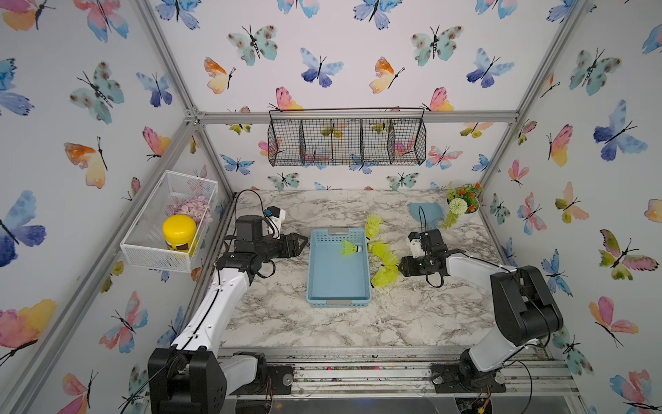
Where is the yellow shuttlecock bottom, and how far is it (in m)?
(347, 247), 0.997 m
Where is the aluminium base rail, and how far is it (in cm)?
(383, 371), 77.4 cm
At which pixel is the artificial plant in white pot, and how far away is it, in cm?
(463, 201), 98.8 cm
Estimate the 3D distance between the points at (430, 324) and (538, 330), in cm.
42.5
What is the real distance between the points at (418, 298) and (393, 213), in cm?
39.8
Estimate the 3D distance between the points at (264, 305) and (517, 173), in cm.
105.7
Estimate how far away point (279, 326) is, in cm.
85.5
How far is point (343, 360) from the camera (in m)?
0.81
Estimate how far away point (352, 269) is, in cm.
97.8
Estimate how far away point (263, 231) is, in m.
1.10
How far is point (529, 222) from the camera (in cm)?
93.4
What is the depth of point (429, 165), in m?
1.16
